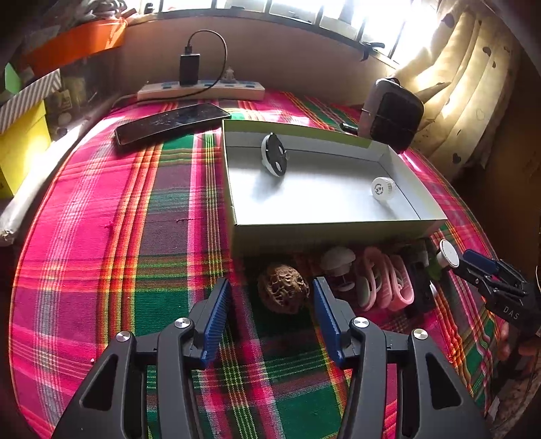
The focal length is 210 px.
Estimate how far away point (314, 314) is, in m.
0.13
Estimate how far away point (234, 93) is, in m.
0.34
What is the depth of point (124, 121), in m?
0.24
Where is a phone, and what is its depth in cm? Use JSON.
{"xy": [172, 123], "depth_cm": 22.5}
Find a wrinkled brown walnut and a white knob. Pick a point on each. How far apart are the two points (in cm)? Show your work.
Wrinkled brown walnut: pixel (282, 289), depth ≈ 11.1 cm
White knob: pixel (338, 262), depth ≈ 13.3 cm
Difference in the image plane ≈ 4.0 cm
Depth difference = 13.3 − 11.1 = 2.2 cm
Total distance = √(difference in the image plane² + depth difference²) = √(4.0² + 2.2²) = 4.6 cm
